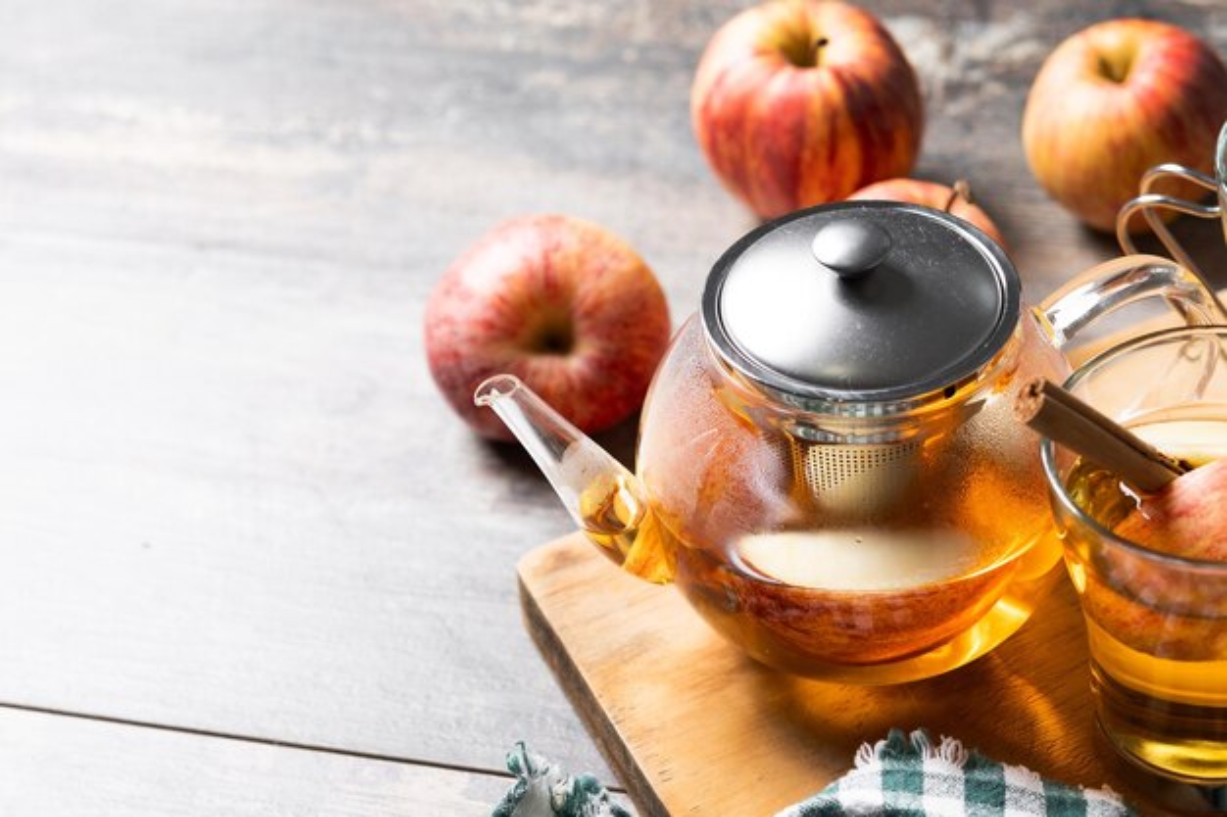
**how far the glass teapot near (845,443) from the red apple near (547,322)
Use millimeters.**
About 238 mm.

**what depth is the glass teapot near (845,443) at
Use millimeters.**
About 674 mm.

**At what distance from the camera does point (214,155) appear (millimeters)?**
About 1055 mm.

